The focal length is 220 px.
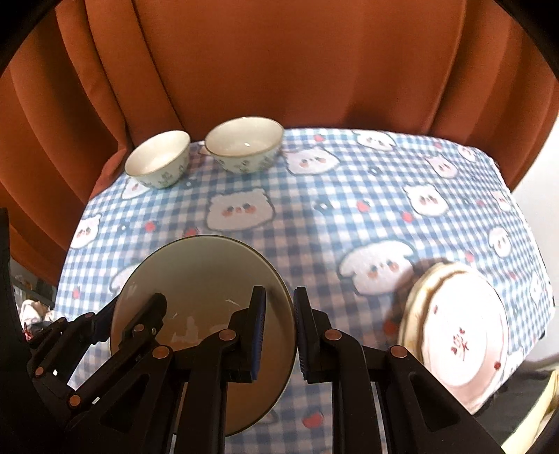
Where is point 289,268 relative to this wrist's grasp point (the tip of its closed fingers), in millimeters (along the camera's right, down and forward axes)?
(14, 0, 140)

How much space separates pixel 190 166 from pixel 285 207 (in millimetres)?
218

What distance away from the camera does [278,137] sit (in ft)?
1.031

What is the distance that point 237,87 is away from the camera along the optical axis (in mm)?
331

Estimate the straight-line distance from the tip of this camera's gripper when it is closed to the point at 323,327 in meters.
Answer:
0.047

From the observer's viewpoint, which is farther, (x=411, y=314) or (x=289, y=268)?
(x=289, y=268)

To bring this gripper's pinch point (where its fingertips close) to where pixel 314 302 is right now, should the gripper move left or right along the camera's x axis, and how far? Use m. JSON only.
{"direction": "right", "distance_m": 0.042}

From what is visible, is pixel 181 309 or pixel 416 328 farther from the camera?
pixel 416 328

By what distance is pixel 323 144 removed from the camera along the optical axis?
409 mm

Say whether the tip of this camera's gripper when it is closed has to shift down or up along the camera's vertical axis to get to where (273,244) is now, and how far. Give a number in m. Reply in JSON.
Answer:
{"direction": "up", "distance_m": 0.029}

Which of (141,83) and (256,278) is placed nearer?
(256,278)

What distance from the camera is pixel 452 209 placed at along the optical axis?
318mm

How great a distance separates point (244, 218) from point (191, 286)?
180 mm

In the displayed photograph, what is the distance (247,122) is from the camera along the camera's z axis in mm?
343

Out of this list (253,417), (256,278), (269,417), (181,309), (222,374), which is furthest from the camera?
(269,417)

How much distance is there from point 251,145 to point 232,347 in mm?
354

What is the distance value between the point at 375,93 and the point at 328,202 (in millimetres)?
291

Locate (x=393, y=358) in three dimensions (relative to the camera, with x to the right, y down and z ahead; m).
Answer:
(0.043, 0.044, 0.062)

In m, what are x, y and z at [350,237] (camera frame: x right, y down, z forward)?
(0.102, -0.003, 0.290)

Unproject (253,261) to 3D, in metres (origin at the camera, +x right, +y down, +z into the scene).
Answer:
(-0.014, 0.013, 0.124)

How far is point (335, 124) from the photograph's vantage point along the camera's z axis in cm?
43.0

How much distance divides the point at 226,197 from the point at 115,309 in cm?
25.3

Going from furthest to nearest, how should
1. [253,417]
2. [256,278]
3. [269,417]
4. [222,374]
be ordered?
1. [269,417]
2. [256,278]
3. [253,417]
4. [222,374]

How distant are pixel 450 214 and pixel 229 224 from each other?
1.313 ft

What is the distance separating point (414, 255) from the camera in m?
0.270

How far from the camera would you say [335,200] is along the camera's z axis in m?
0.326

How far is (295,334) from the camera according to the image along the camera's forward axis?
95 millimetres
